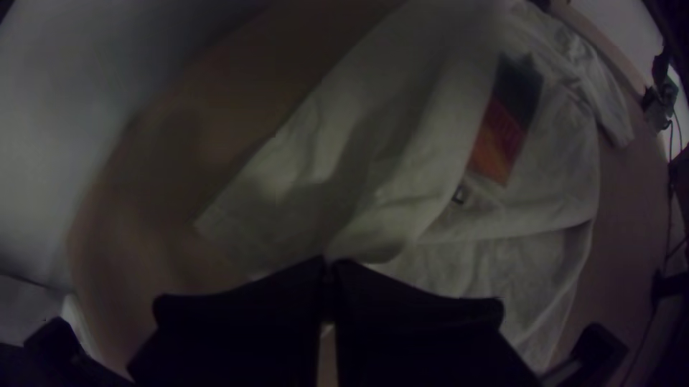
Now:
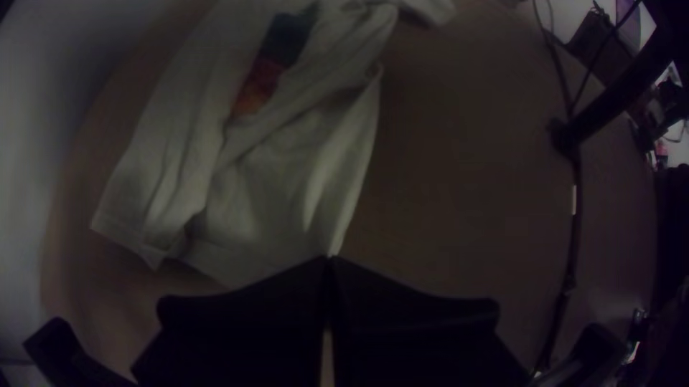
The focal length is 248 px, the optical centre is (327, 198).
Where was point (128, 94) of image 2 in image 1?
[286, 53]
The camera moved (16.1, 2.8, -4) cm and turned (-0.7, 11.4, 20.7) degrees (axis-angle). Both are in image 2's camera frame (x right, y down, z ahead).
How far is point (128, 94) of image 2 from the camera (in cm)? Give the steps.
In image 1: (286, 53)
Lens distortion: too large to triangulate
Depth by eye: about 27.3 cm
